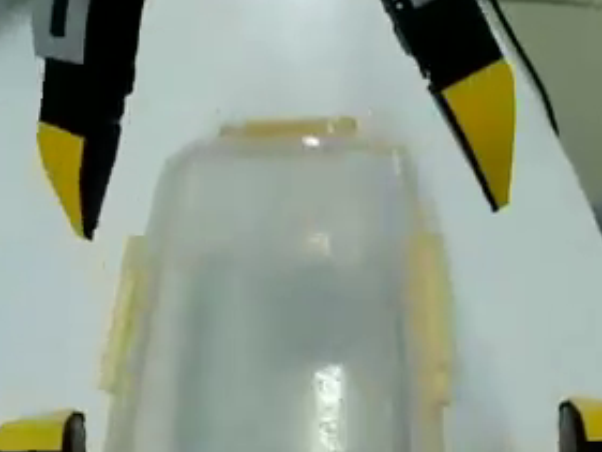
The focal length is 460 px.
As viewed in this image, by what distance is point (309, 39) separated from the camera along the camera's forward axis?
0.355 metres

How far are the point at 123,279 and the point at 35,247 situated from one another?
3.03 inches

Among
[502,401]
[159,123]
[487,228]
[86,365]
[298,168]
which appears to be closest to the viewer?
[502,401]

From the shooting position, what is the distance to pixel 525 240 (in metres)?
0.235

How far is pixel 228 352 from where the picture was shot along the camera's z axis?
8.55 inches

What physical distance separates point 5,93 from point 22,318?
26.0 centimetres

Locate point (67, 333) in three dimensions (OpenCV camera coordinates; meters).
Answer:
(-0.132, 0.061, 0.228)

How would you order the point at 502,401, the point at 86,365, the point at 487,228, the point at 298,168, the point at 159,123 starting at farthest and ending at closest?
1. the point at 159,123
2. the point at 298,168
3. the point at 487,228
4. the point at 86,365
5. the point at 502,401

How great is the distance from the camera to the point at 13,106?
0.353 meters

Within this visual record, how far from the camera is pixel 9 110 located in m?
0.350

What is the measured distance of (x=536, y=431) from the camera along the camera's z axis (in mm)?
179

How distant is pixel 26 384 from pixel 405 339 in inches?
8.19

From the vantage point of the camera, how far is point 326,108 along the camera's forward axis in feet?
1.001

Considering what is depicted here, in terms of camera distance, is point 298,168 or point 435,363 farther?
point 298,168

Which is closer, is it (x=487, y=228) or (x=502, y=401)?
(x=502, y=401)

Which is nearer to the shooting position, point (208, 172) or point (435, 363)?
point (435, 363)

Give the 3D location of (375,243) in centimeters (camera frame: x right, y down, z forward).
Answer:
(4.0, 0.9, 24.4)

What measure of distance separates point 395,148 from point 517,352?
0.145 metres

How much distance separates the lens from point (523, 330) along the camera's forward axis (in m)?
0.207

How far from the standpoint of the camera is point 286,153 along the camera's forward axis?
0.935ft

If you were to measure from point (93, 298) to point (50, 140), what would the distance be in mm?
128

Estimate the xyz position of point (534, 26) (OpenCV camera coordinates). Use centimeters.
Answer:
(100.0, -84.9, 163.5)

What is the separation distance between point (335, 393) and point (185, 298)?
0.304 ft
